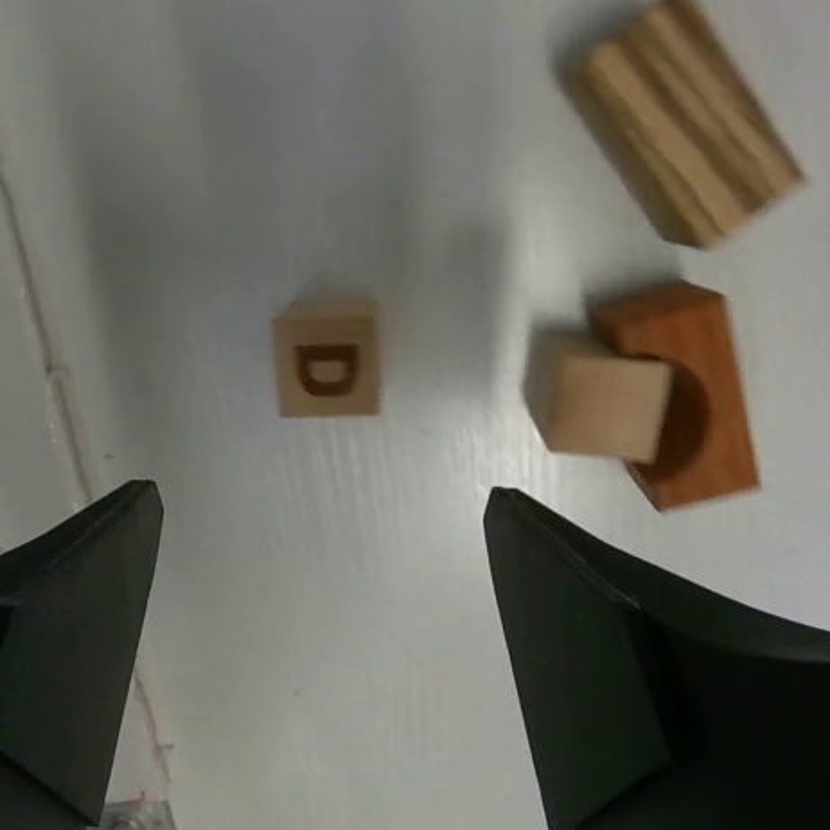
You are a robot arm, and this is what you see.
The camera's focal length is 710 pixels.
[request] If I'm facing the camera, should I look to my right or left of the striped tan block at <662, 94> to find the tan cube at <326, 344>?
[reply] right
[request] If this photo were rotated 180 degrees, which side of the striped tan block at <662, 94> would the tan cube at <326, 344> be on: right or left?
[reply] right
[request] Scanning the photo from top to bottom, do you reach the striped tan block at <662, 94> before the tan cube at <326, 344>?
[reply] yes
